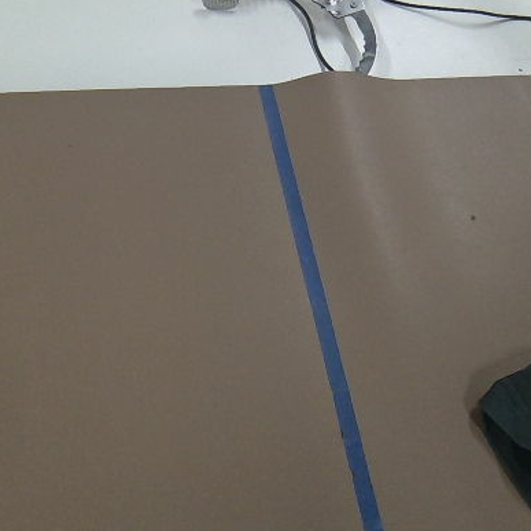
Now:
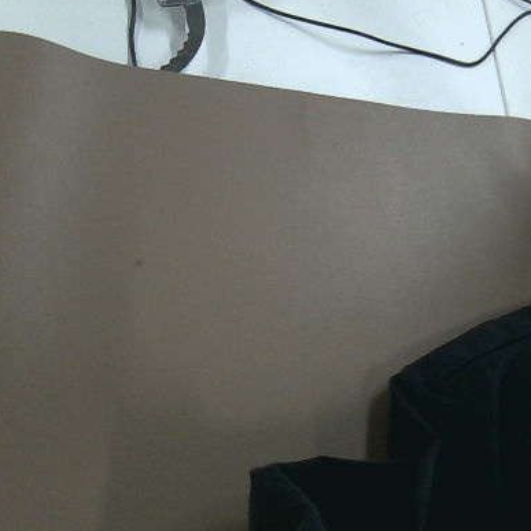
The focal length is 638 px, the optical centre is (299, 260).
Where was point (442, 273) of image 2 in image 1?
out of view
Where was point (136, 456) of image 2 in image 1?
[527, 338]
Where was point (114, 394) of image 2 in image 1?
[498, 303]
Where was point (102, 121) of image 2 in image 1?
[407, 123]
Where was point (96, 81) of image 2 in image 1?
[390, 94]
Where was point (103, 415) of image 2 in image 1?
[498, 317]
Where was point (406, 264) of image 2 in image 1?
out of view
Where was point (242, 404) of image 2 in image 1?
out of view
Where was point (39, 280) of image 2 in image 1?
[423, 240]
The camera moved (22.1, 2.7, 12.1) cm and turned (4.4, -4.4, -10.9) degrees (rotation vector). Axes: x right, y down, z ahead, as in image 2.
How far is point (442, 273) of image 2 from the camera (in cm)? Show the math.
Match in image 1: out of view, so can't triangulate
Depth by eye ≈ 33.0 cm
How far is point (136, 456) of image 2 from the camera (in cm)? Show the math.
Match in image 1: (527, 338)
Lens distortion: small
Corrected for the turn = (527, 338) rotated by (-4.4, 4.4, 10.9) degrees = (563, 440)
Parallax in x = 563 − 136 = 427 px
Pixels from centre = 563 − 299 = 264 px
Depth = (focal length × move right − pixels from centre × move ahead) / parallax = (638 × 22.1 − 264 × 12.1) / 427 = (14099.8 − 3194.4) / 427 = 10905.4 / 427 = 25.5 cm
